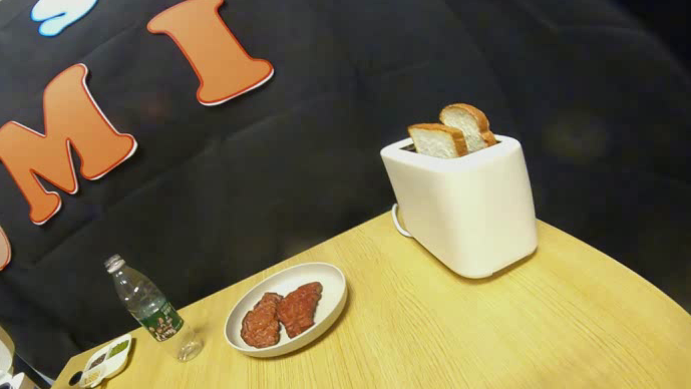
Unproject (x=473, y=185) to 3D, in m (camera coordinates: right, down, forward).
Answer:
(0.131, -0.016, 0.312)

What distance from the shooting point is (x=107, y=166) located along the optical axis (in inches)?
21.55

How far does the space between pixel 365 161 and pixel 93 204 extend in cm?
60.5

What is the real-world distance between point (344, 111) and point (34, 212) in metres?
0.77

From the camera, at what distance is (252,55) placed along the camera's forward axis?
0.58 m

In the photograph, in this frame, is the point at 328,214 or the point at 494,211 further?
the point at 328,214

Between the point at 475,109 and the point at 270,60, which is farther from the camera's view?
the point at 270,60

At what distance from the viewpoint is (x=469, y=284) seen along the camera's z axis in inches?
14.49

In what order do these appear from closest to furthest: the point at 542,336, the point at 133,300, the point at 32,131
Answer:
the point at 542,336
the point at 133,300
the point at 32,131

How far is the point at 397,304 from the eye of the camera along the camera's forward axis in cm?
38.6

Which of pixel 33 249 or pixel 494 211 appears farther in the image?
pixel 33 249

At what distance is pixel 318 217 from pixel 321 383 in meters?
0.43

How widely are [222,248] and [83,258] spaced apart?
1.184ft

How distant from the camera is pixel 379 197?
69.9 centimetres

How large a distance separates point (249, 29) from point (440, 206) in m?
0.53

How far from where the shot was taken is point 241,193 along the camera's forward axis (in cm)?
63.2

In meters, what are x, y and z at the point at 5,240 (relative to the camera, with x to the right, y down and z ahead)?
(-0.874, 0.062, 0.479)

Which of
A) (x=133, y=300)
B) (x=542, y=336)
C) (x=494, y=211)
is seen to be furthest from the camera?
(x=133, y=300)

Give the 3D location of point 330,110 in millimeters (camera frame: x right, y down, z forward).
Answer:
(-23, -194, 636)

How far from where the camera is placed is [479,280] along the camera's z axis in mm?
368

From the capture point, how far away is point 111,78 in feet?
1.67

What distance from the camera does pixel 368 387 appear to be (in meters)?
0.27

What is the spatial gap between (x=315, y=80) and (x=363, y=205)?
312 millimetres
